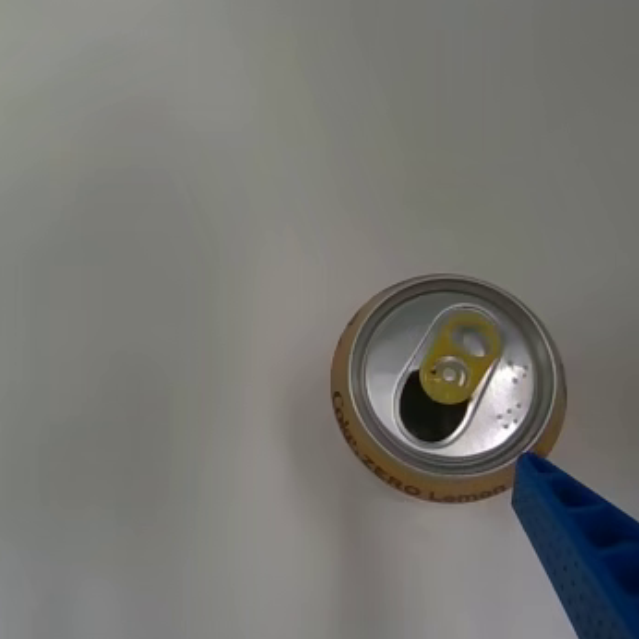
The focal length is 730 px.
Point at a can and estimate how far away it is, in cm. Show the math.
Position in the image: (433, 386)
Opposite edges: (364, 464), (528, 309)
Span in the image = sqrt((528 - 364)^2 + (464 - 309)^2) = 226 px
True span ≈ 6.2 cm
Distance = focal length * true span / span in the image = 730 * 6.2 / 226 = 20.0 cm
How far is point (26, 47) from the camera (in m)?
0.417
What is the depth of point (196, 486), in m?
0.319
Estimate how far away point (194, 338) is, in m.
0.341
